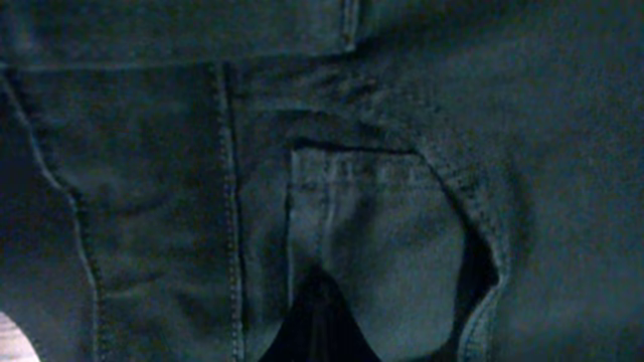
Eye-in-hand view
Query: what is distance of the spot at pixel x=516, y=125 to the camera
Roughly is fine. Don't use digits.
Result: Four inches.
Query: what is distance of the spot at pixel x=53, y=191 to the camera
Roughly is fine. Don't use digits.
Result: Three inches.
Query: Checking: how far is the spot at pixel x=213, y=204 from the spot at pixel x=498, y=119? Roughly is fine. Don't use digits.
Result: Three inches.
Query: Depth of the spot at pixel x=522, y=137 from the viewer? Roughly is fine. Don't use digits.
Result: Four inches.
Query: Checking: how far is the spot at pixel x=498, y=119 from my camera right now? Roughly is fine. Don't use digits.
Result: Four inches.
